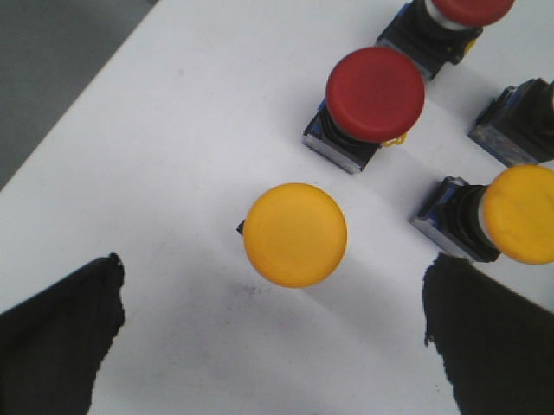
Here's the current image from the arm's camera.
the red button near (x=375, y=93) lateral side relative to the gripper: right
fingertip move to the yellow button near (x=296, y=234) (L/R, U/D, F/B) (mm; count right and up and forward as positive): [8, 3, 41]
depth to the red button near (x=375, y=93) (mm): 163
in-hand camera vertical offset from the tool axis to the red button near (x=375, y=93) (mm; positive means up): 49
